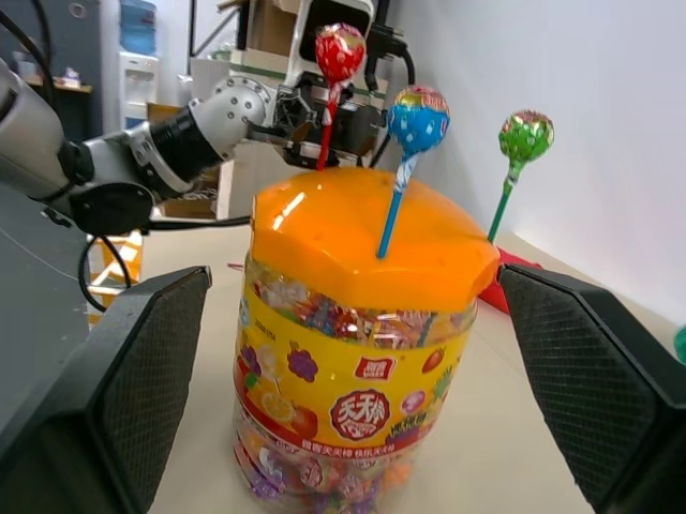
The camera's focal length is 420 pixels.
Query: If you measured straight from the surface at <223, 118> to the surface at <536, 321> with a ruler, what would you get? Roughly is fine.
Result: 308 millimetres
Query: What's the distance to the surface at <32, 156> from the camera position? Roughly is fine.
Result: 277 millimetres
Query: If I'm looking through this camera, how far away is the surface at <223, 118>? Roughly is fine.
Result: 336 millimetres
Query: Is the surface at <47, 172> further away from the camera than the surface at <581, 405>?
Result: Yes
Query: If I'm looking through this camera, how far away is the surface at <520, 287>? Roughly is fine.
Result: 95 millimetres
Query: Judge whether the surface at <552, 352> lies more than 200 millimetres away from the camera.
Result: No
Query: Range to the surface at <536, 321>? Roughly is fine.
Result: 87 millimetres
